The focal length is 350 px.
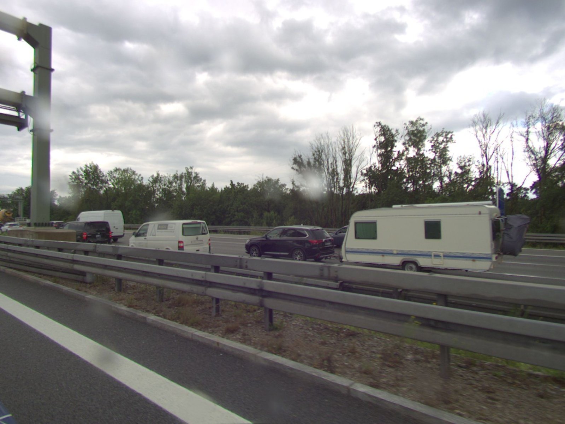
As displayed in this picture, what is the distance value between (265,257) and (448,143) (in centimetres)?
6203

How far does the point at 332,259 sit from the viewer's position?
15200 mm

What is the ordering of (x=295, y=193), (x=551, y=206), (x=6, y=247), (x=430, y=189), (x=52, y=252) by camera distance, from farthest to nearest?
(x=295, y=193), (x=430, y=189), (x=551, y=206), (x=6, y=247), (x=52, y=252)

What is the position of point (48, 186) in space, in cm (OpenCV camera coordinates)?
(-998, -107, 1428)

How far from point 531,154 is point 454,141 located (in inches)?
743

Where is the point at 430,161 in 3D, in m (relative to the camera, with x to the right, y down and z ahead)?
(28.42, -9.51, 70.56)

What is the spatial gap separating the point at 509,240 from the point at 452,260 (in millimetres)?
1667

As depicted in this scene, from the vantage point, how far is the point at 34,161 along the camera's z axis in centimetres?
1430

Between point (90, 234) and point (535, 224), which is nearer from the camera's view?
point (535, 224)

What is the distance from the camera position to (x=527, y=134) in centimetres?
4935

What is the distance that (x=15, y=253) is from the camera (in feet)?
28.9

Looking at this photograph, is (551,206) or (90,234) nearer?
(90,234)

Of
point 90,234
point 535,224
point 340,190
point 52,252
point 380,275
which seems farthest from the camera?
point 340,190

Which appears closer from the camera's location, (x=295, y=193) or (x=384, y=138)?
(x=384, y=138)

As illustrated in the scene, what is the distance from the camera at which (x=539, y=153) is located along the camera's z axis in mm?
51955

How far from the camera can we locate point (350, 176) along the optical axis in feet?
207

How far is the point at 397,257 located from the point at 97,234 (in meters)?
17.3

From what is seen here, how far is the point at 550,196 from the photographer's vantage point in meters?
44.3

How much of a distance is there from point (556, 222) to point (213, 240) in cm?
1214

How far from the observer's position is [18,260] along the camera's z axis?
867 cm

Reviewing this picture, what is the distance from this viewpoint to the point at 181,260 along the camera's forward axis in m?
12.0

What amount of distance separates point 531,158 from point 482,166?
22.2 metres

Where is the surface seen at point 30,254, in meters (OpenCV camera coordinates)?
(-6.21, 1.01, 8.24)
